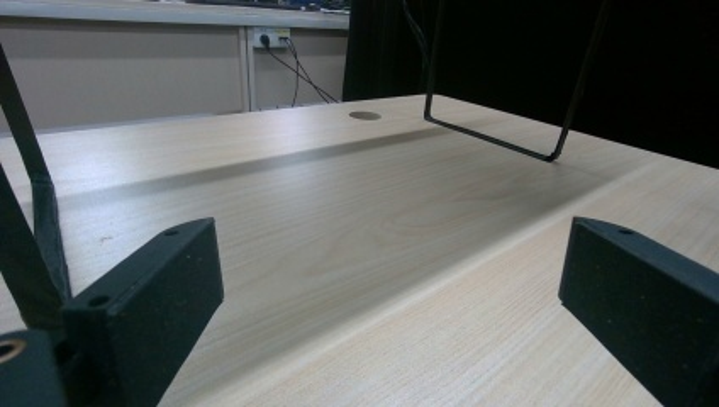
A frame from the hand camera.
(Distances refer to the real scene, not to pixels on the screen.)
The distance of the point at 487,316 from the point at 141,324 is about 20 centimetres.
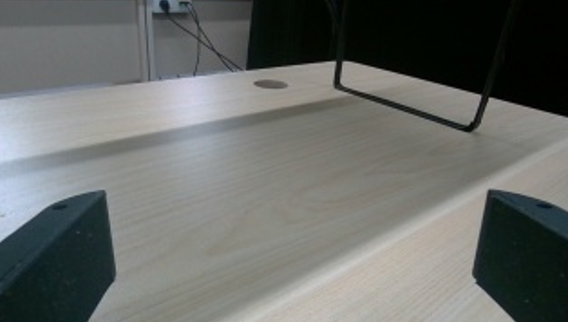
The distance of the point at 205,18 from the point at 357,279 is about 173 centimetres.
